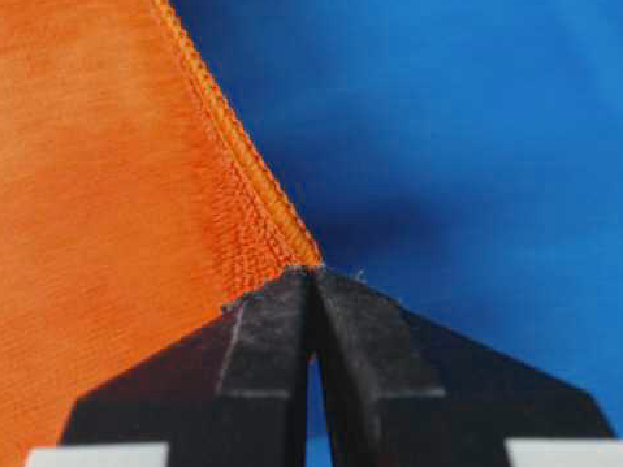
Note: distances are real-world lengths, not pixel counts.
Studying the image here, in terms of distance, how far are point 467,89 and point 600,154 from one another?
0.139ft

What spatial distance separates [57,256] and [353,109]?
0.096m

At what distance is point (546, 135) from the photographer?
0.249m

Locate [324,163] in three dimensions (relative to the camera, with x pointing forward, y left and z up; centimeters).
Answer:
(24.9, -0.4, 2.1)

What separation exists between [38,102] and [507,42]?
0.453 ft

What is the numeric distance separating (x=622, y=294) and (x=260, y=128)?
0.113 meters

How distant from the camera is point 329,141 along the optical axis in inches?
9.88

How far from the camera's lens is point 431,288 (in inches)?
9.38

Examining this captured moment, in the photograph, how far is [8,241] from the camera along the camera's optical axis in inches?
8.55

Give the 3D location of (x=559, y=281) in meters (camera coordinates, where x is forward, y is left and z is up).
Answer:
(0.238, -0.069, -0.013)

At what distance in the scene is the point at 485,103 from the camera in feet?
0.827

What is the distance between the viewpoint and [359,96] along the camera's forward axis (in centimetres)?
25.4

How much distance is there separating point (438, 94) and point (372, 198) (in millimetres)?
38

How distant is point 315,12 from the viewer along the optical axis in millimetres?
262

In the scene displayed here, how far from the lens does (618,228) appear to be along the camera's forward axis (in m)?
0.241

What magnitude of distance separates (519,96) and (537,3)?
3.1 cm

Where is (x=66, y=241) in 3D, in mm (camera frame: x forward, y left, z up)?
(217, 63, -2)

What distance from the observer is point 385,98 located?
0.254 meters
